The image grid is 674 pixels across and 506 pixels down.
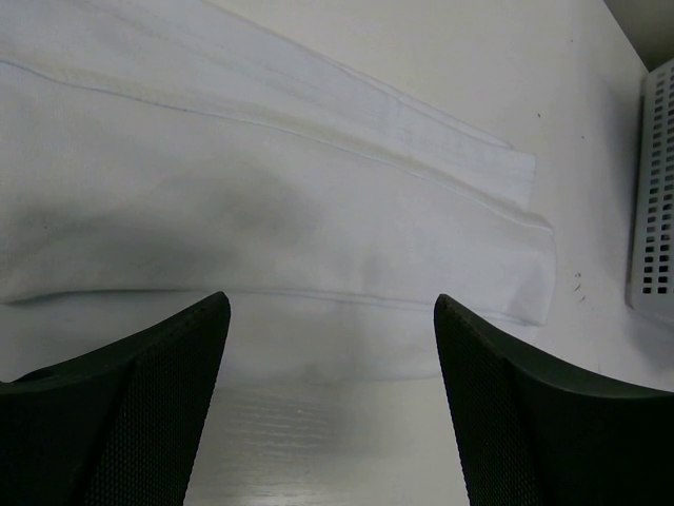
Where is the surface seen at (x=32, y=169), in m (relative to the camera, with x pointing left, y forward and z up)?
(0.105, 0.136, 0.027)

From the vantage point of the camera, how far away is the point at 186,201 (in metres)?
0.165

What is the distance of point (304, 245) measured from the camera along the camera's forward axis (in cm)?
19.6

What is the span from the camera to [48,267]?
13.8 centimetres

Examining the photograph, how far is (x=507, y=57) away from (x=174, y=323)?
30.7 cm

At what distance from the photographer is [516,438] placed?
0.076 metres

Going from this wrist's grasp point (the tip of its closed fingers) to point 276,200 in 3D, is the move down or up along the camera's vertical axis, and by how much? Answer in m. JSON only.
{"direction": "up", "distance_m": 0.041}

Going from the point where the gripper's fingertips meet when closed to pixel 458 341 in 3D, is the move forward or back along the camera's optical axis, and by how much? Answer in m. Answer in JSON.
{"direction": "back", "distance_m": 0.033}

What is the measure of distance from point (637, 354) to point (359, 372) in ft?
1.254

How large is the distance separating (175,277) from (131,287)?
0.016 meters

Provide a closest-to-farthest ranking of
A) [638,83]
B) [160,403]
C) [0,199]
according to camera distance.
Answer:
[160,403] < [0,199] < [638,83]

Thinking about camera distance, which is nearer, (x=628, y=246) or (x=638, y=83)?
(x=628, y=246)

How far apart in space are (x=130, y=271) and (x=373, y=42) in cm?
17.3

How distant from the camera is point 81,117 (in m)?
0.145

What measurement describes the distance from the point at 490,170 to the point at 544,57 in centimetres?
13.8

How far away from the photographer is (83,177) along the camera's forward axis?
14.5 centimetres

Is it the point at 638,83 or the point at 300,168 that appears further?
the point at 638,83

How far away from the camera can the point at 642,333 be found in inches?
17.65

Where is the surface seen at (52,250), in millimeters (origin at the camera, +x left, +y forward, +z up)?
(100, 139, 0)

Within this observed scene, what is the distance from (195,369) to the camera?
0.381 feet

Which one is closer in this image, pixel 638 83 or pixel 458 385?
pixel 458 385

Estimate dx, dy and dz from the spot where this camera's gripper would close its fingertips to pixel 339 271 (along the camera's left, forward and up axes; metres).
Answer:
(-0.002, 0.058, 0.008)

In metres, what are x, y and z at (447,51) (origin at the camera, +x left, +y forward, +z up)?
(-0.065, 0.267, 0.129)

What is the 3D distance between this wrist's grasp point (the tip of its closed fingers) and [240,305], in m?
0.049

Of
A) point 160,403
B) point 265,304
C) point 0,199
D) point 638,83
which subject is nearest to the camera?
point 160,403

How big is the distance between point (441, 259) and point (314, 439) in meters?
0.126

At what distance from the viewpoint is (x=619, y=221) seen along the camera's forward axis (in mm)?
421
